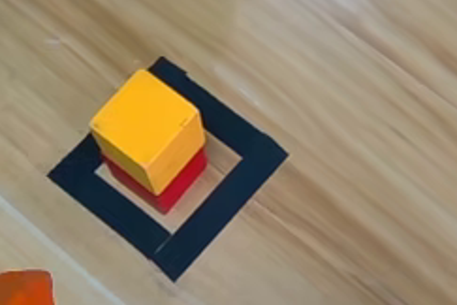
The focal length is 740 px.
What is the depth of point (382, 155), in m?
0.44
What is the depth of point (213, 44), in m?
0.46
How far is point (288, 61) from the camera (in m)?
0.46
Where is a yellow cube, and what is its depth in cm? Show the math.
Position in the image: (147, 128)
Edges: (113, 98), (186, 164)
Span in the image = sqrt((186 - 113)^2 + (164 - 98)^2) = 98 px
True span: about 5.0 cm
Distance from the camera = focal length * true span / span in the image = 740 * 5.0 / 98 = 37.8 cm
